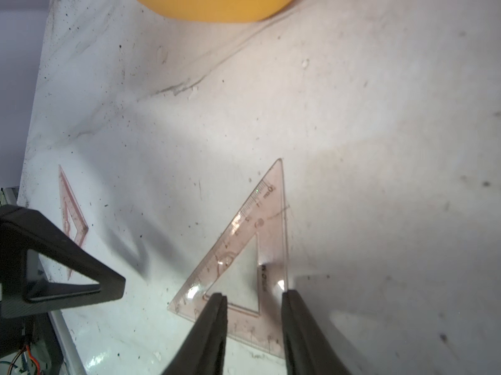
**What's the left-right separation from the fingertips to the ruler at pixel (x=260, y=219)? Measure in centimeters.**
right 0.3

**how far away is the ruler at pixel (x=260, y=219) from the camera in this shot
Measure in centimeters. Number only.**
10.9

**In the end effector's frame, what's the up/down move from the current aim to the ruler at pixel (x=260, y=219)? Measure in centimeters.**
up 2.3

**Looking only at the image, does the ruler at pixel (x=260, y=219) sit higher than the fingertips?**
yes

